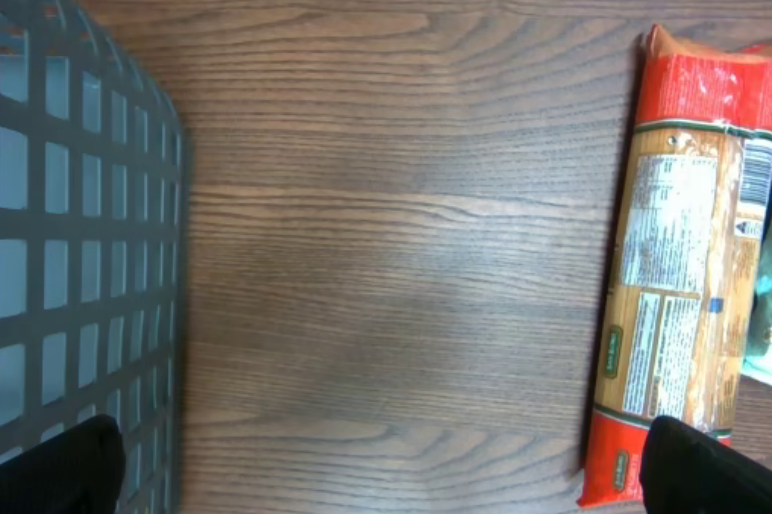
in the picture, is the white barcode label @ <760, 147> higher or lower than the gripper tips higher
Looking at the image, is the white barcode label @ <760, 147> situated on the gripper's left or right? right
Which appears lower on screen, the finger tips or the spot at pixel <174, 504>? the spot at pixel <174, 504>
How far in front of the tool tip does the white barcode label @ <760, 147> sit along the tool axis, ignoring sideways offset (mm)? 221
